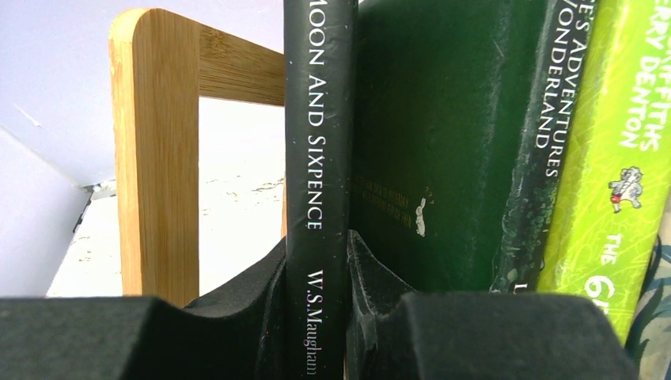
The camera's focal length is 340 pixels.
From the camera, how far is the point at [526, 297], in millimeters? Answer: Roughly 34 mm from the viewpoint.
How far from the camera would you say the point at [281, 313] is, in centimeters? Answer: Maybe 8.4 cm.
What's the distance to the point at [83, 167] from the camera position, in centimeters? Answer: The point at [83, 167] sits about 44.2 cm away.
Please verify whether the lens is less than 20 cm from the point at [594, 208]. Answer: yes
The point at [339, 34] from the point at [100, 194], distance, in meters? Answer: roughly 0.498 m
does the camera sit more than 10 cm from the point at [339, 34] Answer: no
